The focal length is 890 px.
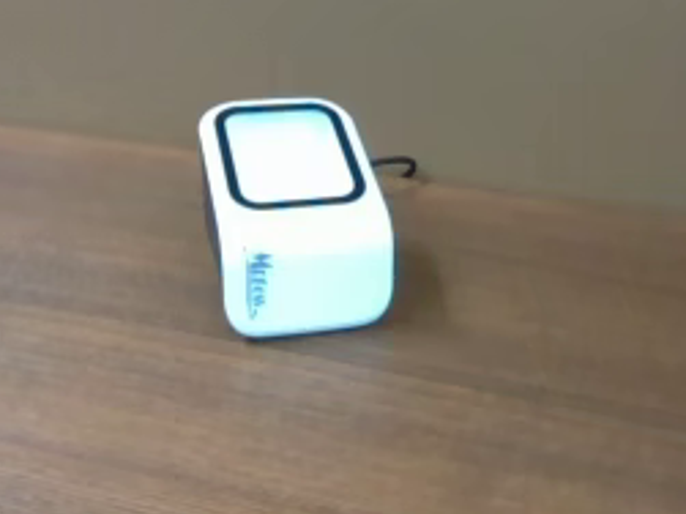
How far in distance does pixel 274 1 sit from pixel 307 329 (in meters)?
0.262

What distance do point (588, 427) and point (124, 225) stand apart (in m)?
0.313

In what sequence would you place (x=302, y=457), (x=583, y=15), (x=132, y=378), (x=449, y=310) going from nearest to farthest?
(x=302, y=457), (x=132, y=378), (x=449, y=310), (x=583, y=15)

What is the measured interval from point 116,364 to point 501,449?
0.188 metres

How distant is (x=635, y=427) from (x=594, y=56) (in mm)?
267

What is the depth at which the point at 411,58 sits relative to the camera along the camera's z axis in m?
0.605

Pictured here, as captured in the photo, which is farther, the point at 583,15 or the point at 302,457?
the point at 583,15

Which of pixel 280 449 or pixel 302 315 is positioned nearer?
pixel 280 449

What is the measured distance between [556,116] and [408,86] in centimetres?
10.3

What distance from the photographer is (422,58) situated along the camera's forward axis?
604 mm

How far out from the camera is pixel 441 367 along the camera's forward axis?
44.8 cm

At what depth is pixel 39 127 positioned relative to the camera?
70.7 cm

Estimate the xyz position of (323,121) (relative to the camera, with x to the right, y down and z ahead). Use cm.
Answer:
(-1.1, -7.7, 50.2)

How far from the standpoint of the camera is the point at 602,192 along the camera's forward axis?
62.0 cm

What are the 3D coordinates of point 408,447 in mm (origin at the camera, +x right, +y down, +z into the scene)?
(29, 83, 395)

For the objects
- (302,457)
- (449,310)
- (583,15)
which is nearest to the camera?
(302,457)

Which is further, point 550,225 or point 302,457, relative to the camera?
point 550,225

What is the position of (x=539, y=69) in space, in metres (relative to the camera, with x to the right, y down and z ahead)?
(0.132, -0.126, 0.587)

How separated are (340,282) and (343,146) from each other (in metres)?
0.084

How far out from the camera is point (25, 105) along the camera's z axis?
700 mm

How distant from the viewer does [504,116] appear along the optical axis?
0.610m

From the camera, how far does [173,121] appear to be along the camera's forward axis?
2.216ft

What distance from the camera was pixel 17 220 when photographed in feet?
1.856
